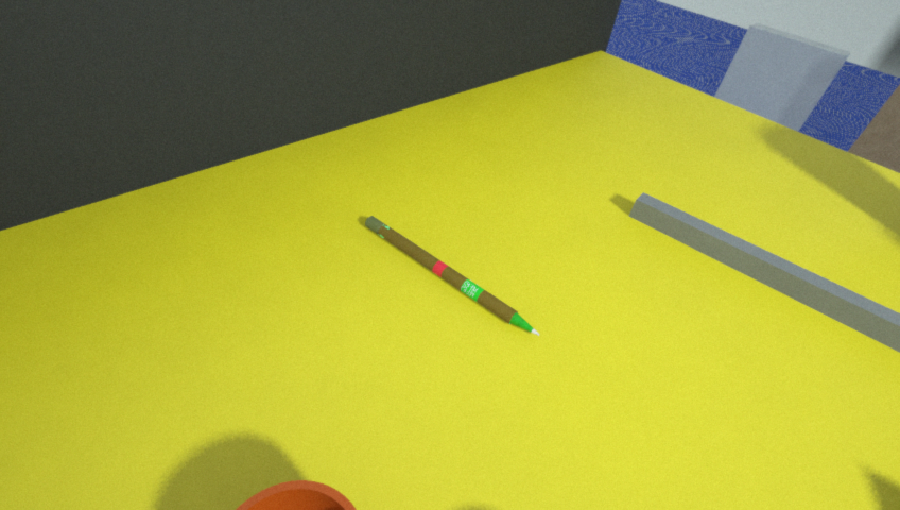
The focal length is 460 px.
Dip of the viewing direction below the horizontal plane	44 degrees
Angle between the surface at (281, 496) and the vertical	3 degrees
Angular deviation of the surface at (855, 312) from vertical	1 degree
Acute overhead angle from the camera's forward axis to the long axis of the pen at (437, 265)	54 degrees
